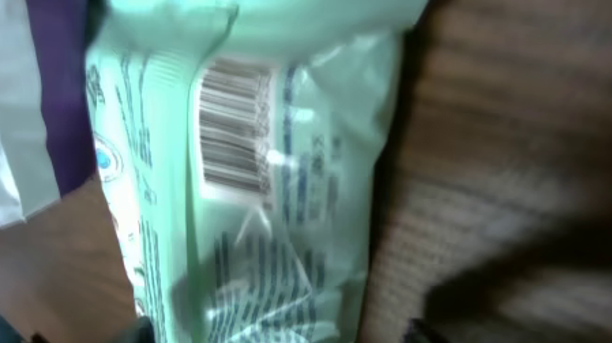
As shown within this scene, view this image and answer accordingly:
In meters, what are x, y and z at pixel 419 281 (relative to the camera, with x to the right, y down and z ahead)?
(0.024, 0.024, 0.096)

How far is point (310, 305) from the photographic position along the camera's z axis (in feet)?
0.283

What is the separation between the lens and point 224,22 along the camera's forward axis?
7.8cm

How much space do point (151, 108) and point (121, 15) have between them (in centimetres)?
2.6

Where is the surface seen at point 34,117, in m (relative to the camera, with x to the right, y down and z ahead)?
(-0.063, -0.013, 0.098)

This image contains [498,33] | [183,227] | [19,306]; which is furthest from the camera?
[19,306]

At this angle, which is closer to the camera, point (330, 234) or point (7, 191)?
point (330, 234)

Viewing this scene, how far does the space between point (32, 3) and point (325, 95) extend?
0.216 feet

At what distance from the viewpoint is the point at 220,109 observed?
0.074 meters

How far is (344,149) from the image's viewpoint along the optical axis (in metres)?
0.069

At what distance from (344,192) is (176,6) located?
50 millimetres

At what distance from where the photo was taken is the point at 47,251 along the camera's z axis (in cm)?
25.1

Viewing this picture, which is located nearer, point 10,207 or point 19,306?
point 10,207

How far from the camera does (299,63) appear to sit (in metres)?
0.066

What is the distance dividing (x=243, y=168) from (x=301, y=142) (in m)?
0.012

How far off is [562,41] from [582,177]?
21 millimetres

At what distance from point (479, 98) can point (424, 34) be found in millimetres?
14

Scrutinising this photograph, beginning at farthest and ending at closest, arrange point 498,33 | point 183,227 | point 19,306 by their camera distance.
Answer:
1. point 19,306
2. point 183,227
3. point 498,33

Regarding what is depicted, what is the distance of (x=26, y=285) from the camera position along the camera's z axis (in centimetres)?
32.5

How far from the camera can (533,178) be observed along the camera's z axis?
2.92 inches

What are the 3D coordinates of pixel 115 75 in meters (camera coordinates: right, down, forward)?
(-0.040, -0.020, 0.091)

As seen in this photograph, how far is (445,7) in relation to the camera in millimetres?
70
